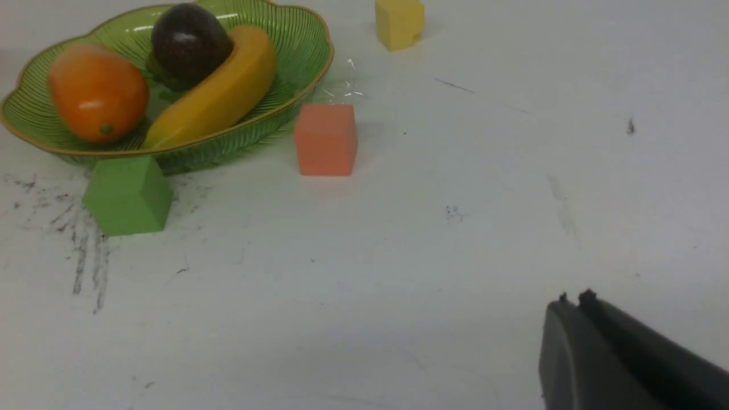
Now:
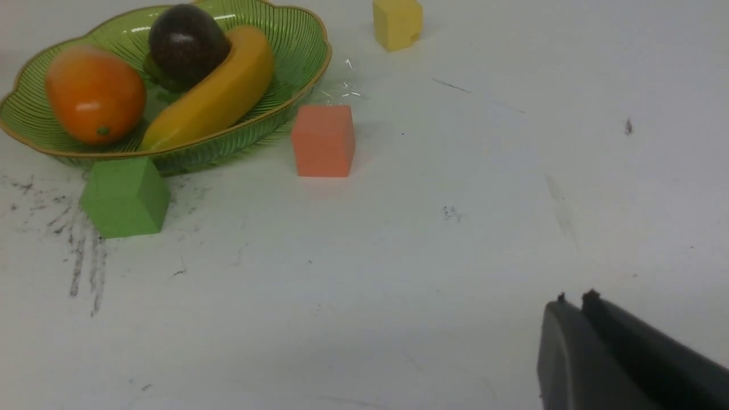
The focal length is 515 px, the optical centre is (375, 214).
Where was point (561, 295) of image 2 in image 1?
[563, 295]
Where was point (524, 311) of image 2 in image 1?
[526, 310]
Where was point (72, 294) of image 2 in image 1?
[74, 291]
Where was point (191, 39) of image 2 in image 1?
[194, 38]
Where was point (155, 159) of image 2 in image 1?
[157, 158]
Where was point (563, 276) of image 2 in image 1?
[565, 276]
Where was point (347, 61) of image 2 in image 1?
[349, 61]
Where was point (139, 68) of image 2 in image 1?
[141, 67]
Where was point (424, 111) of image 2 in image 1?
[426, 111]
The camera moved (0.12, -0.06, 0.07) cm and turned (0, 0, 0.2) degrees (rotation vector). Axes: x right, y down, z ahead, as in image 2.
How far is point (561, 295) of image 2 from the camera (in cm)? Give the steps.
In image 1: (563, 295)
Lens distortion: small
With the camera's turn undone = (563, 295) rotated by (0, 0, -0.2) degrees = (563, 294)
Shift in x = 563 − 561 = 2 px, too small to triangulate
Depth ≈ 26.8 cm
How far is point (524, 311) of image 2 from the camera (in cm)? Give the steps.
In image 1: (526, 310)
Lens distortion: small
With the camera's turn undone = (526, 310) rotated by (0, 0, -0.2) degrees = (526, 309)
Shift in x = 526 − 524 = 2 px, too small to triangulate
Depth ≈ 26.3 cm
